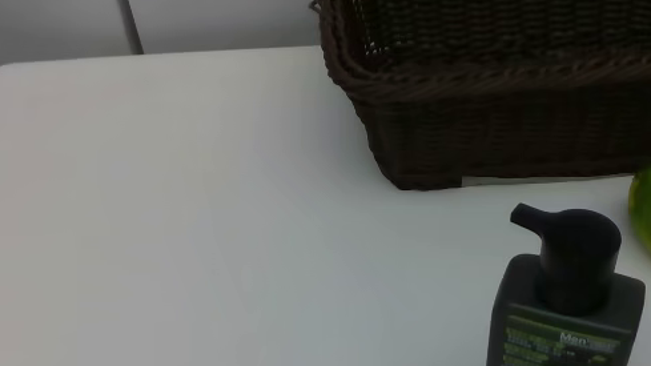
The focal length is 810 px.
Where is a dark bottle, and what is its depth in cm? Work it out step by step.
Position in the image: (567, 313)
Opposite edges: (492, 312), (633, 340)
Size in the image = √((633 − 492)² + (340 − 312)²) = 144 px
Real size ≈ 6.1 cm
Depth = focal length × real size ÷ size in the image = 810 × 6.1 ÷ 144 = 34.3 cm
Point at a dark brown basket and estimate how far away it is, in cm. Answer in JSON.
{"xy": [490, 79], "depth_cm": 45.7}
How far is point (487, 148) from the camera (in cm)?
51.0
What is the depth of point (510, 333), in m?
0.36
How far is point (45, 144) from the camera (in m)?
0.56
